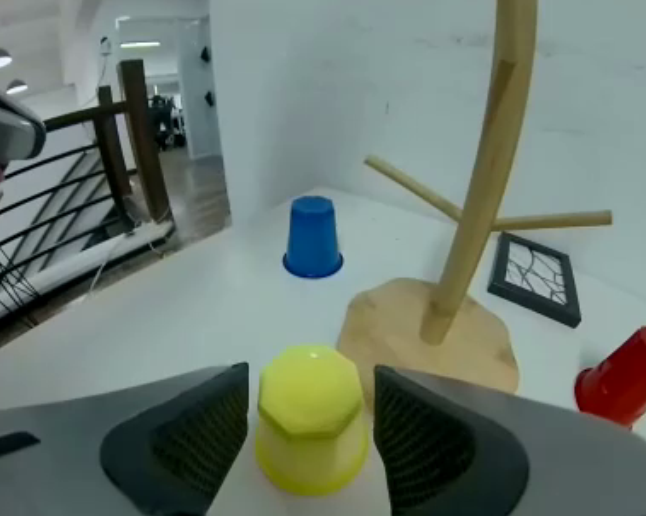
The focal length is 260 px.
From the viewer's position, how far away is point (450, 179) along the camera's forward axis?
380 mm

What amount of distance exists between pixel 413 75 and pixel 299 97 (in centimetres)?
24.6

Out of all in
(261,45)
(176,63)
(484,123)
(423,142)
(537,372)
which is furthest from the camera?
(176,63)

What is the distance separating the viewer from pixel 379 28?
0.327m

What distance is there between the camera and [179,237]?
1.875 meters

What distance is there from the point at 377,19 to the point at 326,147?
255mm

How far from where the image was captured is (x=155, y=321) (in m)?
0.232

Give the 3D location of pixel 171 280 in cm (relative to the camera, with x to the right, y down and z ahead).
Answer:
(-18.4, 2.8, 28.5)

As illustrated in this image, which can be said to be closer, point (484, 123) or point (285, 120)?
point (484, 123)

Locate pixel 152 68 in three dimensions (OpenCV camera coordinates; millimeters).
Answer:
(-2694, -2992, 3018)

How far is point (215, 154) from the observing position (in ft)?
14.036

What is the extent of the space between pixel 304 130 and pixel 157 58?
4.565 m

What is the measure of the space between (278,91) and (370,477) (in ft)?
2.123

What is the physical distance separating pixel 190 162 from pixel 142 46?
6.767ft

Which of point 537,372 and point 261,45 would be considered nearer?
point 537,372

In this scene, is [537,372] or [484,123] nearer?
[484,123]

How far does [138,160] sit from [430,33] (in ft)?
6.188

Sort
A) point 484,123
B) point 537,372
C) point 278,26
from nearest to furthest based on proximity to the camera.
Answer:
point 484,123
point 537,372
point 278,26

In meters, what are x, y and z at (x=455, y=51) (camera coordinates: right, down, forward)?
(0.194, -0.293, 0.285)

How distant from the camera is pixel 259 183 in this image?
0.686m

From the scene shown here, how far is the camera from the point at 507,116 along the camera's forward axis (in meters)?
0.106

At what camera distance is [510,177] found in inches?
12.73

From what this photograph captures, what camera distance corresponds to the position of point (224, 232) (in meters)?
0.378
